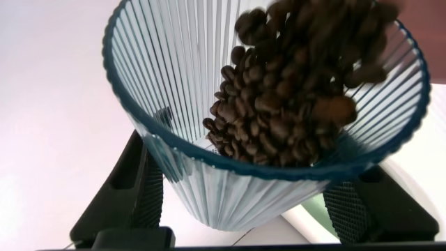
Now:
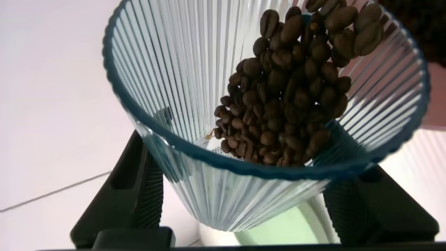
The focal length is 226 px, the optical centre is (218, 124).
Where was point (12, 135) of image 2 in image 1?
[91, 166]
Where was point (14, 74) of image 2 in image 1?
[74, 119]
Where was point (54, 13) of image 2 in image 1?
[81, 59]
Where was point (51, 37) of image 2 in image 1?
[87, 79]
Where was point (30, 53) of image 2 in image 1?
[77, 99]
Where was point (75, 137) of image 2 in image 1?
hidden
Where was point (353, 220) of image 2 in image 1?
on the gripper
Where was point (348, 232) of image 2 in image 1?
on the gripper
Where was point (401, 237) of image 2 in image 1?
on the gripper
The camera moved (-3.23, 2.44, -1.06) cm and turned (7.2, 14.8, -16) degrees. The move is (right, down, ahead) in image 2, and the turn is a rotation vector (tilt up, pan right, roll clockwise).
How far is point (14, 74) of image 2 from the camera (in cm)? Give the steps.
In image 1: (74, 119)
Lens distortion: small
Corrected for the turn = (74, 119) rotated by (-7.2, -14.8, 16) degrees = (-19, 91)
Disparity in x = -19 - 14 = -33 px
Pixels from centre = -19 - 218 = -237 px
Depth = (focal length * move right - pixels from centre * move ahead) / disparity = (226 * (-3.23) - (-237) * (-1.06)) / (-33) = (-729.98 - 251.22) / (-33) = -981.2 / (-33) = 29.7 cm
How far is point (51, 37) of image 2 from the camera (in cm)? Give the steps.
In image 1: (87, 79)
Lens distortion: small
Corrected for the turn = (87, 79) rotated by (-7.2, -14.8, 16) degrees = (18, 53)
Disparity in x = 18 - 51 = -33 px
Pixels from centre = 18 - 218 = -200 px
Depth = (focal length * move right - pixels from centre * move ahead) / disparity = (226 * (-3.23) - (-200) * (-1.06)) / (-33) = (-729.98 - 212) / (-33) = -941.98 / (-33) = 28.5 cm
